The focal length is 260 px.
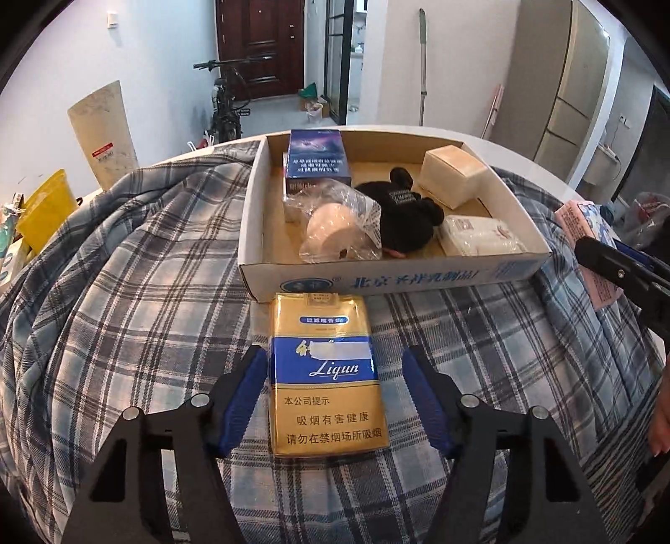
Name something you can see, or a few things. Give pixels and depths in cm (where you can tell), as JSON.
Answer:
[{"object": "blue carton", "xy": [316, 157], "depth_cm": 19.6}, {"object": "yellow container", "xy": [44, 209]}, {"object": "tall tumbler", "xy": [105, 134]}, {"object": "cardboard box", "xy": [402, 278], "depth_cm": 15.9}, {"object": "plaid shirt", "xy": [126, 260], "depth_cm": 17.0}]

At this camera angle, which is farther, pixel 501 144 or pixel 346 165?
pixel 501 144

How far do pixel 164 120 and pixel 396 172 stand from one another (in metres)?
1.659

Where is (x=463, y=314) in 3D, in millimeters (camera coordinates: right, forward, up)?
(93, 169, -23)

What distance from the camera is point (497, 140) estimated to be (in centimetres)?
137.4

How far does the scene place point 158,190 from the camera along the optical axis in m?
0.212

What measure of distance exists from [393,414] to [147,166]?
1421mm

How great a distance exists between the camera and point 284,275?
14.2cm

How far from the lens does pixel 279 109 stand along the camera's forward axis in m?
2.612

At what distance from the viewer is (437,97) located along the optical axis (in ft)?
3.807

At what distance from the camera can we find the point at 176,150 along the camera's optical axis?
1316 millimetres

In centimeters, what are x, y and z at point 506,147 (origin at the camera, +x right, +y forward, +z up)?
(120.4, 132.1, 94.8)

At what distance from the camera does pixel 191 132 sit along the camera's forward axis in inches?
63.19

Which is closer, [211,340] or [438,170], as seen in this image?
[211,340]

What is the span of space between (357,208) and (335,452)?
0.137 m

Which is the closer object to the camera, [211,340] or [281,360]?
[281,360]

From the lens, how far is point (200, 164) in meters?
0.230

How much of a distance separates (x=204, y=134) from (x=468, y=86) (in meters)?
2.289
